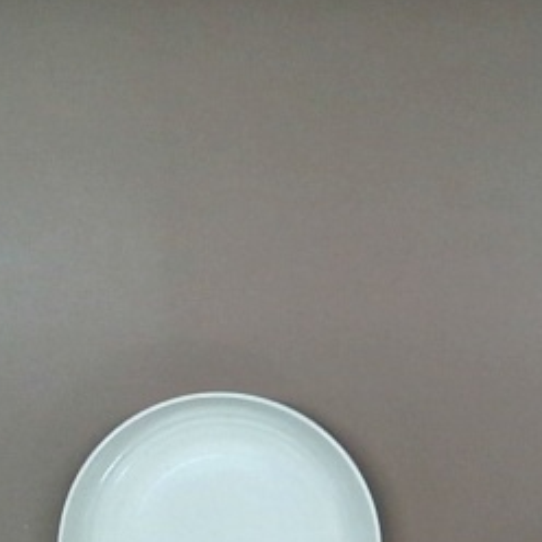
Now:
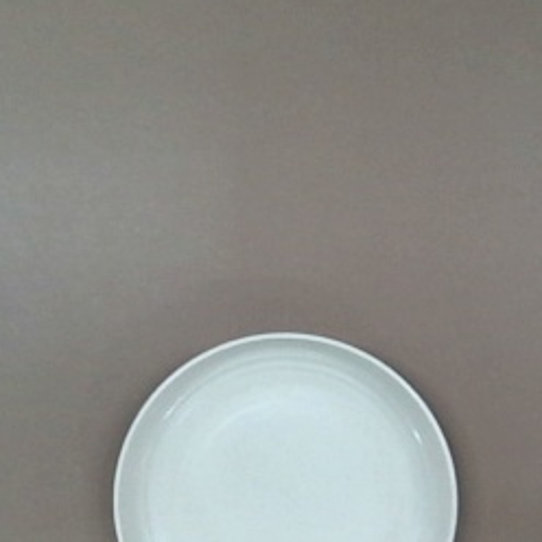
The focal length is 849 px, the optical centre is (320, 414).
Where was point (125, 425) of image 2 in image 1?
[69, 483]
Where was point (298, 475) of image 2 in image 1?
[232, 524]
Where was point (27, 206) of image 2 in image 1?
out of view
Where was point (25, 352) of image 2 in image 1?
out of view
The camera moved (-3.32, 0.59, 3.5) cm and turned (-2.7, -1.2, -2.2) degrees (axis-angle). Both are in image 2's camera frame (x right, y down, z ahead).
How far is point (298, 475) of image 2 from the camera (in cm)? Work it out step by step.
Match in image 1: (232, 524)
Lens distortion: small
Without the rotation = (232, 524) rotated by (2.7, 1.2, 2.2) degrees = (247, 480)
Parallax in x = 247 - 298 = -51 px
Pixels from centre = 247 - 320 = -73 px
Depth = (focal length * move right - pixels from centre * move ahead) / parallax = (849 * (-3.32) - (-73) * 3.5) / (-51) = (-2818.68 - (-255.5)) / (-51) = -2563.18 / (-51) = 50.3 cm
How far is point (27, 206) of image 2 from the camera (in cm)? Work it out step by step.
Match in image 1: out of view, so can't triangulate
Depth by eye ~ 49.8 cm
